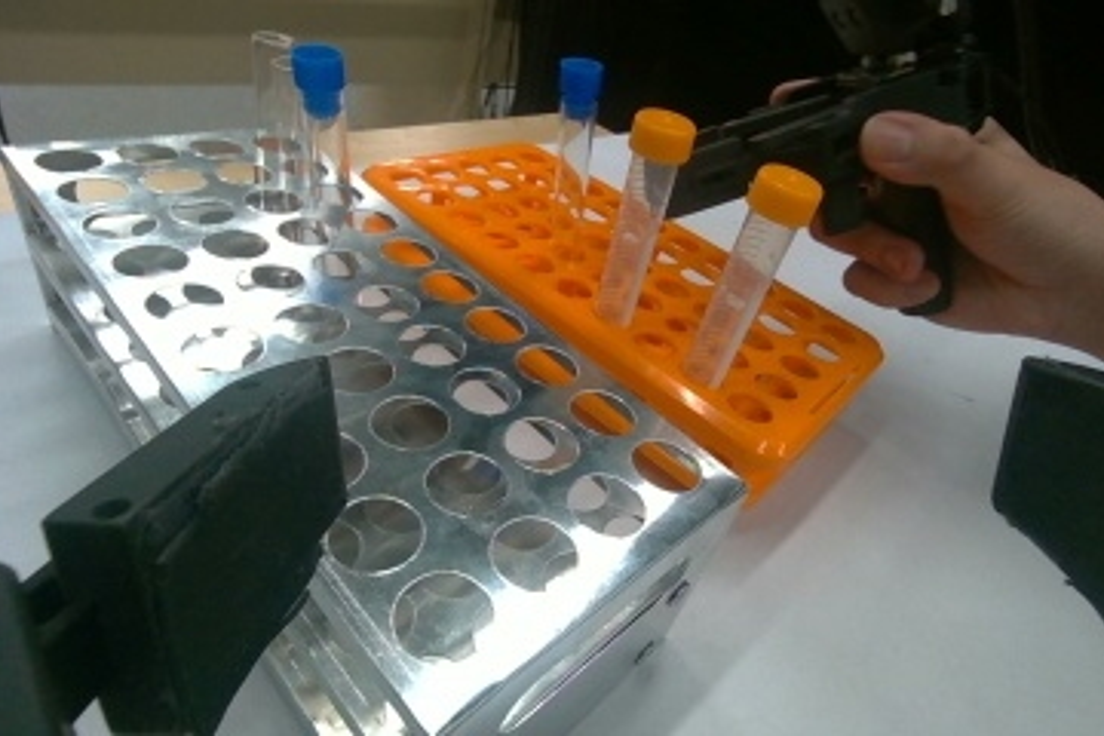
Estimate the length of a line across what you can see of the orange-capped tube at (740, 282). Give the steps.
Real size ≈ 8.2 cm
Edges: (692, 379), (796, 170)
Size in pixels = √((796 - 692)² + (379 - 170)²) = 233 px
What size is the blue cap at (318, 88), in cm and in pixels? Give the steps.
Real size ≈ 2.3 cm
Edges: (318, 44), (318, 118)
Size in pixels = 118 - 44 = 74 px
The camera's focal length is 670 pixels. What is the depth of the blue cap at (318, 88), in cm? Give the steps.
Depth = focal length × real size / size in pixels = 670 × 2.3 / 74 = 20.8 cm
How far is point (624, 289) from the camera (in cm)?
25.7
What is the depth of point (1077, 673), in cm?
24.6
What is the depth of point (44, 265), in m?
0.23
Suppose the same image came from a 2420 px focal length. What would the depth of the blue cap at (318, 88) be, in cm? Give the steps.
Depth = focal length × real size / size in pixels = 2420 × 2.3 / 74 = 75.2 cm
